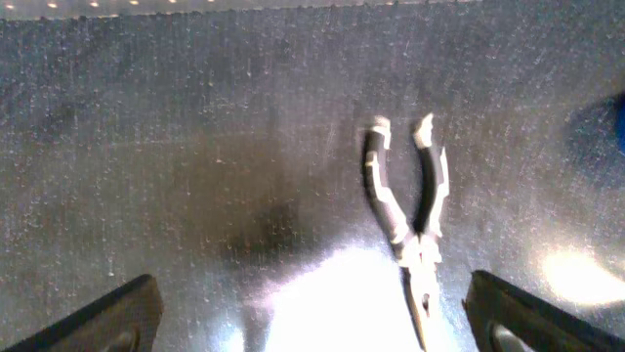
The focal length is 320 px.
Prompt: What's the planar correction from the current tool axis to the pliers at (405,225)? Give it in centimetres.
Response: 6.5 cm right / 5.9 cm down.

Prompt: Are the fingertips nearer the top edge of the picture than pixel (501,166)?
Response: No.

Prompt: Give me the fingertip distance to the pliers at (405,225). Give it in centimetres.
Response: 15.1 cm.

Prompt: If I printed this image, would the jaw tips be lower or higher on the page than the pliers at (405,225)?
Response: Lower.

